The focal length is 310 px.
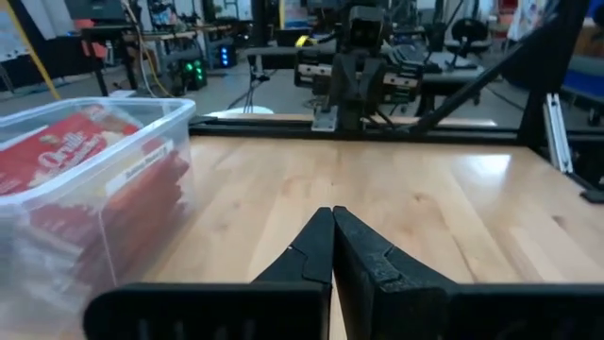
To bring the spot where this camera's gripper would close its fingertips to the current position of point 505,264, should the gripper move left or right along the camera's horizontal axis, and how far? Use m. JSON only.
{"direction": "right", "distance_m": 0.211}

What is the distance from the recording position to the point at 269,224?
0.408m

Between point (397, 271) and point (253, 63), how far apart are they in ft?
3.633

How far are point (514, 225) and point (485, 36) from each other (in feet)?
10.251

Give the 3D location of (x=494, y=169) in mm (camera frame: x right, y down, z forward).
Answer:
(334, -6, 535)

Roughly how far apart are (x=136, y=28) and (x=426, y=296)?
4886 millimetres

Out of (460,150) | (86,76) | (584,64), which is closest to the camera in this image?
(460,150)

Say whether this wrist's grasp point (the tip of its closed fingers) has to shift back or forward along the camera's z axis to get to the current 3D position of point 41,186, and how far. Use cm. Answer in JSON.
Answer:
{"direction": "forward", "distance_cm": 8.8}

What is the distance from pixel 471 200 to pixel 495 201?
0.113ft

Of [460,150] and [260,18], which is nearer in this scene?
[460,150]

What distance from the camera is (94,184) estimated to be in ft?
0.797

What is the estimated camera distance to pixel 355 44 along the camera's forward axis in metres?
0.437

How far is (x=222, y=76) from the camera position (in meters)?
5.168

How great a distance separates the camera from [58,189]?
0.657 ft

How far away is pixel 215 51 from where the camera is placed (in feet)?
16.145

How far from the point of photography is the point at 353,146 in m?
0.635

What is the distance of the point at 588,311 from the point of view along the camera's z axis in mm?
35

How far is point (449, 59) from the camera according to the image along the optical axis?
43.86 inches

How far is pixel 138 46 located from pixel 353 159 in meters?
4.490

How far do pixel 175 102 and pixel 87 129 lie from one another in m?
0.105

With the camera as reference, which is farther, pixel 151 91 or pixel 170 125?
pixel 151 91

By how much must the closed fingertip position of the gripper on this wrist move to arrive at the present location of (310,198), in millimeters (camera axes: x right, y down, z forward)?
(0, 20, 352)

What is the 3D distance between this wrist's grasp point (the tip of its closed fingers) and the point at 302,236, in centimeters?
3.0

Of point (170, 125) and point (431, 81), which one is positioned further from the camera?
point (431, 81)

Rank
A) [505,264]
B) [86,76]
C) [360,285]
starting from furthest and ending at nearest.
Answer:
1. [86,76]
2. [505,264]
3. [360,285]

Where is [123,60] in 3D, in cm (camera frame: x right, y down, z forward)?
(-245.0, -151.4, 409.2)

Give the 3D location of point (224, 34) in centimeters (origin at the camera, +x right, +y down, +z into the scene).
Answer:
(-131.0, -225.8, 496.0)
